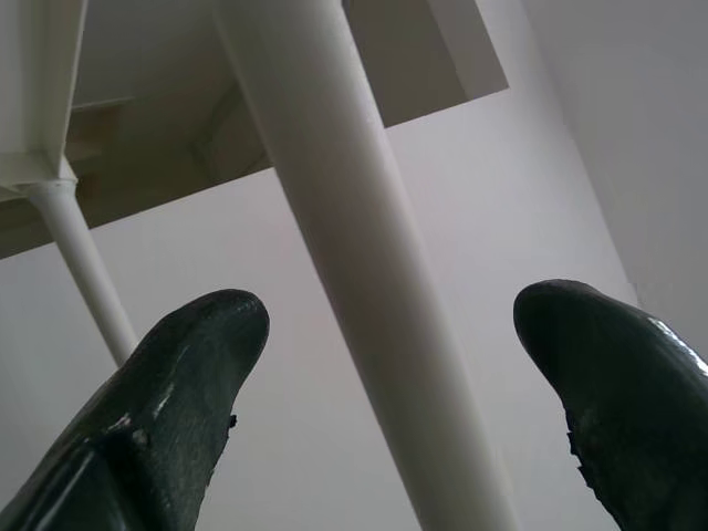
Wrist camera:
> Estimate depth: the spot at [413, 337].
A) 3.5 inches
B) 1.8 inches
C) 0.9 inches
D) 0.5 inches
A
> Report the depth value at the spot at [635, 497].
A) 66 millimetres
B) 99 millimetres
A
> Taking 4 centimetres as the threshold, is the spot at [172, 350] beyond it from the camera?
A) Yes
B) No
A
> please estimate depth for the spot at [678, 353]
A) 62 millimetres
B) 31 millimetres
A
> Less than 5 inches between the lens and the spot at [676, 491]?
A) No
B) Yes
B
